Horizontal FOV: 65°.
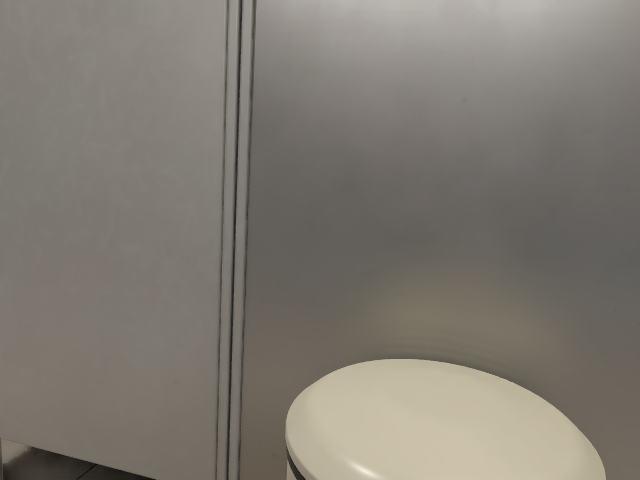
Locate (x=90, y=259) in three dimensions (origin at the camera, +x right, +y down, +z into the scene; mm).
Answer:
(-307, 26, 676)

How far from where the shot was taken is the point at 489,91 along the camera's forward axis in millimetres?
507

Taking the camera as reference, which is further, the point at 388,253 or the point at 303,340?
the point at 303,340

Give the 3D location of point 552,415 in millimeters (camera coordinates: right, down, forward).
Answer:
(190, 143, 412)

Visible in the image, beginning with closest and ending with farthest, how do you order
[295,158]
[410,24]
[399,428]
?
1. [399,428]
2. [410,24]
3. [295,158]

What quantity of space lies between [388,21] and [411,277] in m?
0.27

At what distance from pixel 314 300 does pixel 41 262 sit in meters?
0.40

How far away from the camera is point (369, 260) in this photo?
0.57 metres

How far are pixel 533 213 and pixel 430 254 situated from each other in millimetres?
111

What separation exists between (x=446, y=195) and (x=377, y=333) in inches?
6.83

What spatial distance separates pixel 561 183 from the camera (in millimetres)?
500

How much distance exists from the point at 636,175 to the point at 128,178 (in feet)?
1.86

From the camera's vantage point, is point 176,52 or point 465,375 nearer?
point 465,375

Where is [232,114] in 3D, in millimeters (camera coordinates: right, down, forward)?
(-102, -146, 589)

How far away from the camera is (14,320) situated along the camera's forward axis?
0.73m

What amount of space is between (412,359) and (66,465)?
73.4cm

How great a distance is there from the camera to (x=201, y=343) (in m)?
0.65

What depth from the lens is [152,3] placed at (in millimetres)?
598

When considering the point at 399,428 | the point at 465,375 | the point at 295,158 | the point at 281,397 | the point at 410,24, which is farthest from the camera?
the point at 281,397

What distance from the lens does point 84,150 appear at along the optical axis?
65.5 cm

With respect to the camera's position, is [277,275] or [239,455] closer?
[277,275]

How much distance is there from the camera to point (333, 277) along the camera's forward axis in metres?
0.58

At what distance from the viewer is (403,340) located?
22.39 inches
